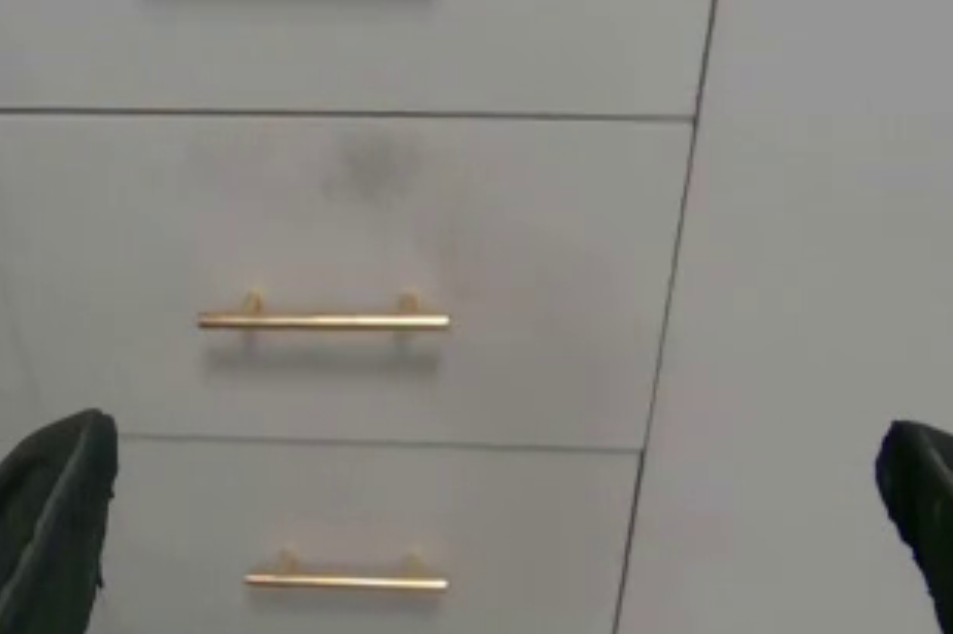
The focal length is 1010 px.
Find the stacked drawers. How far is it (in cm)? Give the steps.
Location: (329, 270)
Endpoints: (10, 287), (663, 287)
Size in pixels = 663 - 10 = 653 px
Real size ~ 40.9 cm
Depth = focal length * real size / size in pixels = 1010 * 40.9 / 653 = 63.3 cm
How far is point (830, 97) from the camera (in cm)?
53.9
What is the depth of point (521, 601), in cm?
82.5
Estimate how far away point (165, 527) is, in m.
0.781
